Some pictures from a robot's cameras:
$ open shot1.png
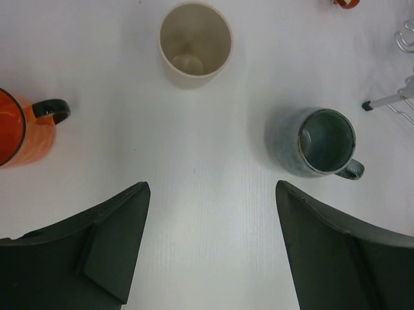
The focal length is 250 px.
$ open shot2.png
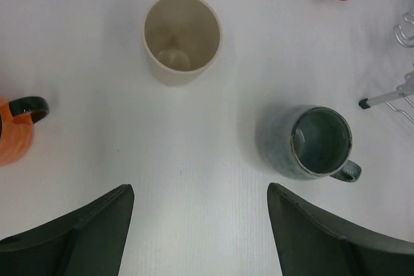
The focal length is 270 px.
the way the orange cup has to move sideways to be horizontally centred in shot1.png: right.
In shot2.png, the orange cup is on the left.
